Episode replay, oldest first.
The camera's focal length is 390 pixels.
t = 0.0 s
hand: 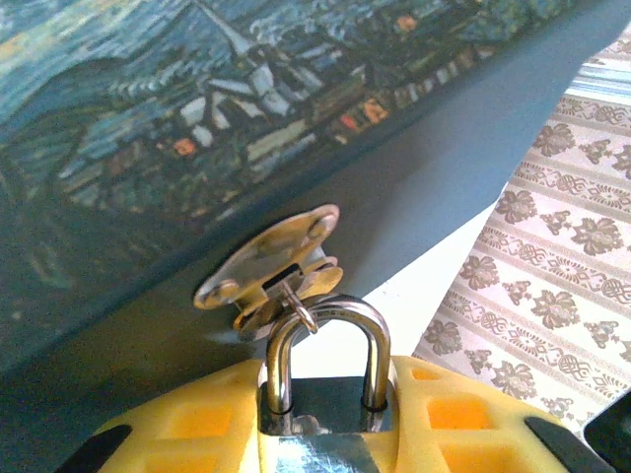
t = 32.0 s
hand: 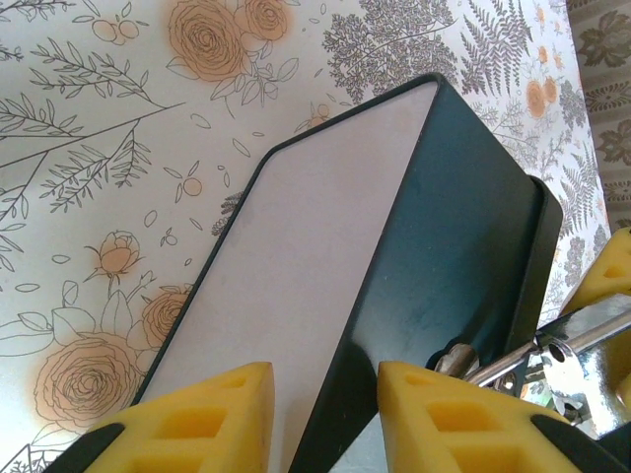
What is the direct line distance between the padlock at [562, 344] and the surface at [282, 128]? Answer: about 0.173 m
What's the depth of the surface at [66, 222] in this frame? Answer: about 0.160 m
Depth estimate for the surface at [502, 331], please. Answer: about 0.126 m
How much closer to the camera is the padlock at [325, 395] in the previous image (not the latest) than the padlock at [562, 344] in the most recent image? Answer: 0.041 m
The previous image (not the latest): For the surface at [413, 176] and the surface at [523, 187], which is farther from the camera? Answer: the surface at [523, 187]
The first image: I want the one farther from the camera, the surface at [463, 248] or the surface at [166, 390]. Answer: the surface at [463, 248]
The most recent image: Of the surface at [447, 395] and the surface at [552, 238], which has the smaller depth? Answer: the surface at [447, 395]
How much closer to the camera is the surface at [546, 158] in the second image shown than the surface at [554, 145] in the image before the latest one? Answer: 0.283 m
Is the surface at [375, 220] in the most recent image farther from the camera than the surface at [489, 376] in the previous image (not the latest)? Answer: no
